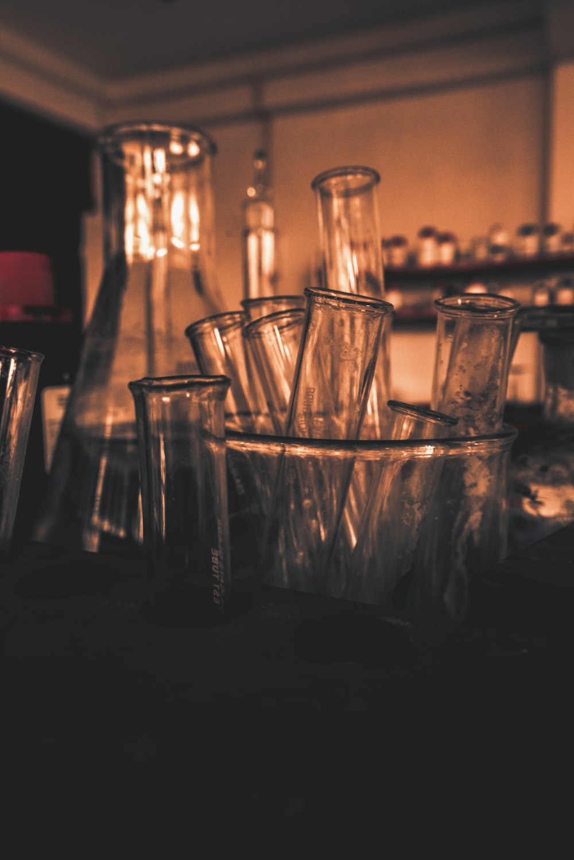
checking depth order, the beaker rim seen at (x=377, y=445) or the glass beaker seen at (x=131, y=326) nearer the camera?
beaker rim
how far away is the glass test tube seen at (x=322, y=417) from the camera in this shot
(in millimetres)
315
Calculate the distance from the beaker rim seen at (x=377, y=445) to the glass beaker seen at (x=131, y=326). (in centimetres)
18.8
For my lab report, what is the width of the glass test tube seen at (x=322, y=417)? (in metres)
0.026
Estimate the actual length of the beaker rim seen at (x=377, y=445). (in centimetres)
9.7
